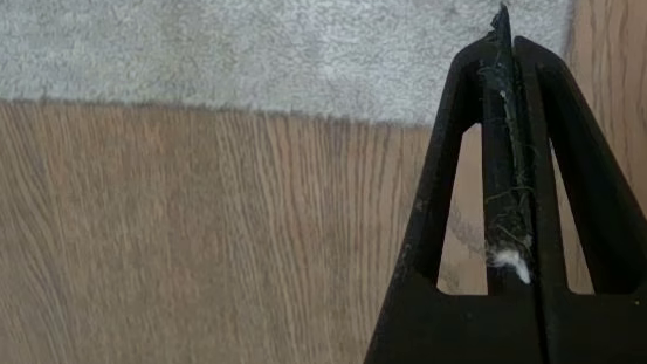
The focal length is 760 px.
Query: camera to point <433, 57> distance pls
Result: 44.9 cm
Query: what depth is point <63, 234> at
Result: 60.2 cm
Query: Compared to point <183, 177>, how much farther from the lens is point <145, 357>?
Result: 9.2 cm
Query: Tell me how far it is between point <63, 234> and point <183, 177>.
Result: 11.0 cm
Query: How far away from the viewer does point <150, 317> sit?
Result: 62.9 cm
